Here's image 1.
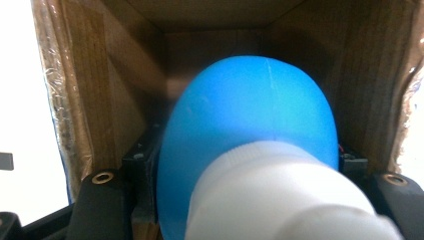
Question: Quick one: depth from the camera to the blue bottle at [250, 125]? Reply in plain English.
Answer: Around 6.8cm.

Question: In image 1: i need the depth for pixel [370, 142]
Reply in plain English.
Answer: About 7.0cm from the camera.

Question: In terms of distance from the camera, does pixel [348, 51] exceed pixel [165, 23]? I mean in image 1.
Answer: Nope.

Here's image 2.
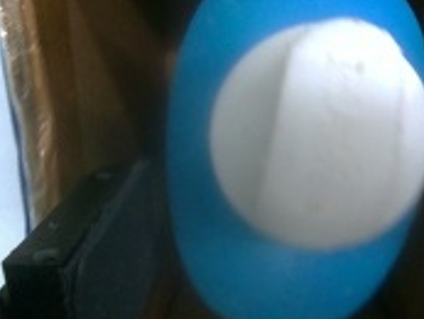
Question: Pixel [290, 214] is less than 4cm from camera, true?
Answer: Nope.

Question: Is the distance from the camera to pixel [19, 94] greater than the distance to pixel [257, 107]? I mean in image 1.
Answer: Yep.

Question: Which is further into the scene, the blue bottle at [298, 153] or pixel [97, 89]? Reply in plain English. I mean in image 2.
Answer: The more distant is pixel [97, 89].

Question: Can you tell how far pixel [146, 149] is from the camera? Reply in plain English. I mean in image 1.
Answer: 8.1cm.

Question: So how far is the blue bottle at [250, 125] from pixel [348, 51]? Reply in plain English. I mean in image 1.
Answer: Best guess: 4.6cm.

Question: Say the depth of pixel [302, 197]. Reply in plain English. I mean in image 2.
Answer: That's 7.5cm.

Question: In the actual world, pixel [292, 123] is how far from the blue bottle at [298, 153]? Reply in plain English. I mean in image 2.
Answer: Around 0.4cm.

